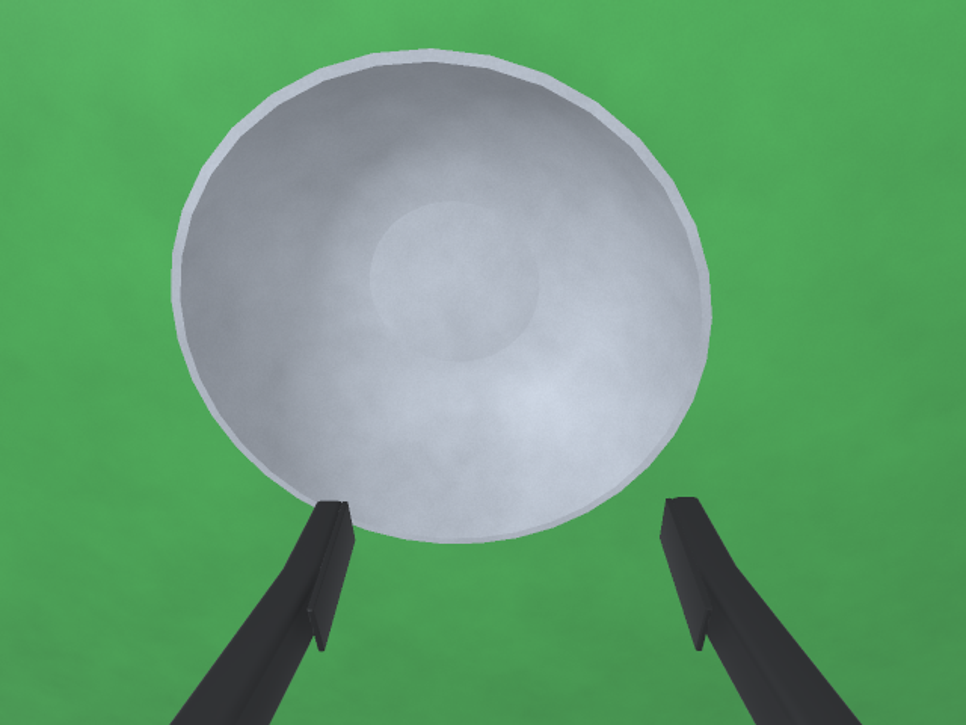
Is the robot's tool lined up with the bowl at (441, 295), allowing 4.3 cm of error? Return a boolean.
true

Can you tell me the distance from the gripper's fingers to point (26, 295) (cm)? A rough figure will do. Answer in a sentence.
The gap between the jaw tips and point (26, 295) is about 25 cm.

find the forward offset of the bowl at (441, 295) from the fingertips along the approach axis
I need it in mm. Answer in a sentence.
For the fingertips to be even with the bowl at (441, 295), the arm must advance 125 mm.

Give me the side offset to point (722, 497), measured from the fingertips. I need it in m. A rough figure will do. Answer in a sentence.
Compared with the fingertips, point (722, 497) sits off to the side by 0.11 m right.

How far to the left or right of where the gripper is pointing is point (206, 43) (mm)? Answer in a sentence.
Taken left-right from the claw, point (206, 43) is located 107 mm left.

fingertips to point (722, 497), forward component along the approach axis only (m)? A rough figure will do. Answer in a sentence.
The gripper's remaining advance to be level with point (722, 497) is 0.12 m.

